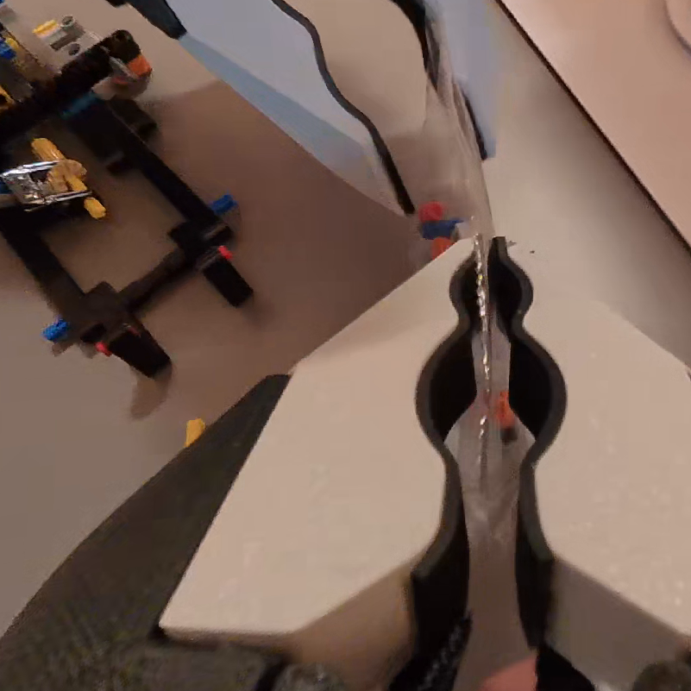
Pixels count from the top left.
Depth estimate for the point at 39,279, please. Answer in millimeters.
Looks like 252 millimeters.
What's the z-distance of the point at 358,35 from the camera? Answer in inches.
Around 10.7 inches.
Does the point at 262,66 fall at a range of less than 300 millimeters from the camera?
Yes.
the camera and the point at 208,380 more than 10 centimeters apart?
Yes.
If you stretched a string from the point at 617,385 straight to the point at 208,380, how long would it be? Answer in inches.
Roughly 6.1 inches in a straight line.
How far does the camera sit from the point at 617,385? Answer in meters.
0.088 meters or so.
